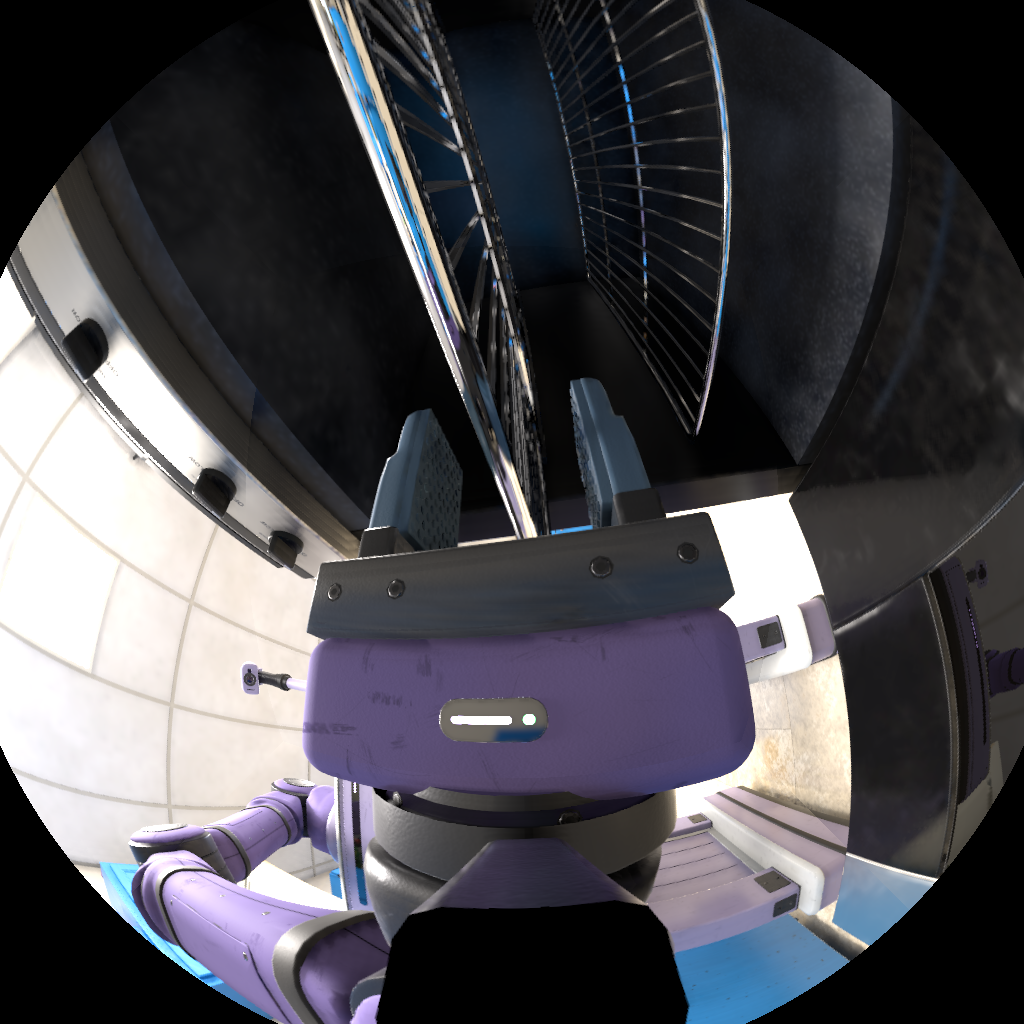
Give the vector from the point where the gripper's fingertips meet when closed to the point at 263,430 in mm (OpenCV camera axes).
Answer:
(-204, -36, 95)

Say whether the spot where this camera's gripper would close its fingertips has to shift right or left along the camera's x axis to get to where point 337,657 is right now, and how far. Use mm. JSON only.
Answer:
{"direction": "left", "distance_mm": 37}

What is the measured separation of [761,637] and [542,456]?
1.472ft

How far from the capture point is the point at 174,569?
1.178 meters

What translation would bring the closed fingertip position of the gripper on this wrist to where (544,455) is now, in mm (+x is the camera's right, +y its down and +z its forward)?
(33, -26, 209)

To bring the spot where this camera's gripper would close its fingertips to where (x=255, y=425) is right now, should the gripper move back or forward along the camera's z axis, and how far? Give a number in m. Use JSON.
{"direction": "forward", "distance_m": 0.089}

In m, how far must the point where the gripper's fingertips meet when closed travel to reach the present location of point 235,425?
0.232

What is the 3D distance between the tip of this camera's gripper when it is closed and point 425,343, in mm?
548

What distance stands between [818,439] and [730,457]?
10.7 cm

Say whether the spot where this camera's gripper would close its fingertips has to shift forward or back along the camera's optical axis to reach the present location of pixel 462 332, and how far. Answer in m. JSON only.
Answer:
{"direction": "back", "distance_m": 0.063}

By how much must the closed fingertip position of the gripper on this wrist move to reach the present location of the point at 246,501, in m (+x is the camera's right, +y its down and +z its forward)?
(-0.239, 0.022, 0.113)

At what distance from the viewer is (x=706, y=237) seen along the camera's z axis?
30.4 cm

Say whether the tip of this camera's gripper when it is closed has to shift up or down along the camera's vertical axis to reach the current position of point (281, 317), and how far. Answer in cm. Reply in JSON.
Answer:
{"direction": "up", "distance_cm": 13.4}

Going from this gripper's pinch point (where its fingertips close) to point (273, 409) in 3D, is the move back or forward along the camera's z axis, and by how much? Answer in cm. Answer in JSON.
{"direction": "forward", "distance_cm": 8.0}

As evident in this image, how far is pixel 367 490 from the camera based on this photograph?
1.113 feet

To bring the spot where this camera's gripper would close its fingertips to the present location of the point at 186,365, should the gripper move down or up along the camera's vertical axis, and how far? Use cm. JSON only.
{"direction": "up", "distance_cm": 7.3}

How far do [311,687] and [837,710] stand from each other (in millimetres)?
867

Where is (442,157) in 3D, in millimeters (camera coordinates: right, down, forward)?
(-132, -671, 379)

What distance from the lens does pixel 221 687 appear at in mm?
1290

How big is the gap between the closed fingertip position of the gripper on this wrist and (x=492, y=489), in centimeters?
21.5
